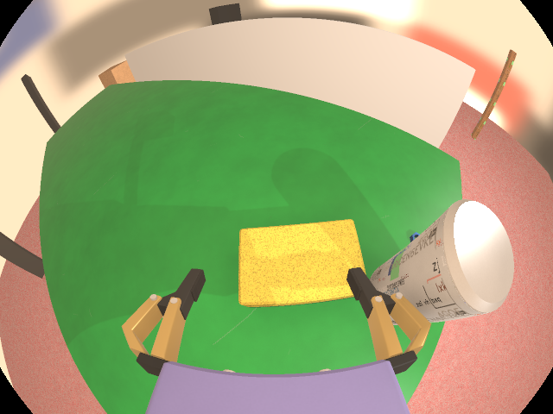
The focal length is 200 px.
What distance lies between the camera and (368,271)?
0.177 metres

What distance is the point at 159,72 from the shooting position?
0.851m

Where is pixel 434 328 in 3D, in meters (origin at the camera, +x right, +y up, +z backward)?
(0.164, -0.126, -0.133)

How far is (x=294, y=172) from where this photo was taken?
9.93 inches

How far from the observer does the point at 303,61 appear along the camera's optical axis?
1.564ft

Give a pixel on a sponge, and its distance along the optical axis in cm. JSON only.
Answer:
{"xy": [297, 263], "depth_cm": 15.5}

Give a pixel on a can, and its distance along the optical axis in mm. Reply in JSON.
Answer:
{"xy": [453, 266], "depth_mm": 61}

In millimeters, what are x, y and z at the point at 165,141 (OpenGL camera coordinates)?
(-209, 123, -321)

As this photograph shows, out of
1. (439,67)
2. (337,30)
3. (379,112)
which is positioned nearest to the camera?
(439,67)

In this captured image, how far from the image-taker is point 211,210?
0.753ft

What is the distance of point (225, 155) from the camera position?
28.0 centimetres

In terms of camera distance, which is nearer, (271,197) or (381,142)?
(271,197)

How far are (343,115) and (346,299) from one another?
30.3cm

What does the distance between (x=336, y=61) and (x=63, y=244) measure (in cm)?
76.5

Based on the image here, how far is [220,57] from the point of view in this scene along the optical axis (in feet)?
1.976

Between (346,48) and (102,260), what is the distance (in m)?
0.673

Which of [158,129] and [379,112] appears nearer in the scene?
[158,129]

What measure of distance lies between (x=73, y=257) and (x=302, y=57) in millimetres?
723

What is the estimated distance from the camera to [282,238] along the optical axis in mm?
168
